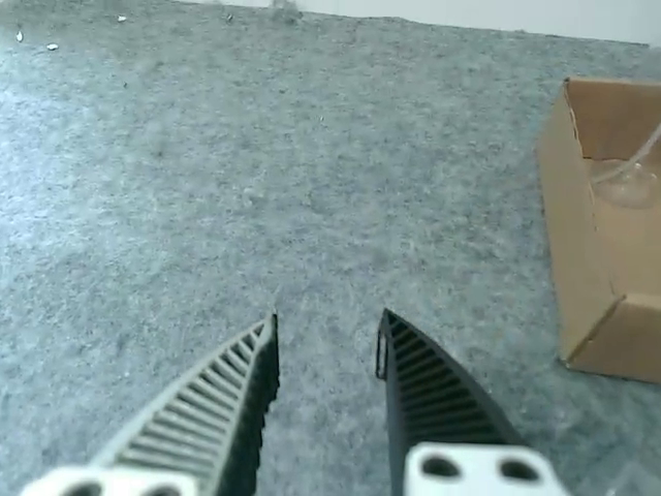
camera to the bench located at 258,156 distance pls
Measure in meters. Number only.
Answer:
0.325
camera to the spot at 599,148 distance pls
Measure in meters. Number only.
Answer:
0.319
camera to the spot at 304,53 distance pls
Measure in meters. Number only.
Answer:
0.404
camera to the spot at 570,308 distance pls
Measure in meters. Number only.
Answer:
0.228
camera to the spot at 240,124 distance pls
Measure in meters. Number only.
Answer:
0.347
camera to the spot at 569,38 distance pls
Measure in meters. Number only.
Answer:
0.406
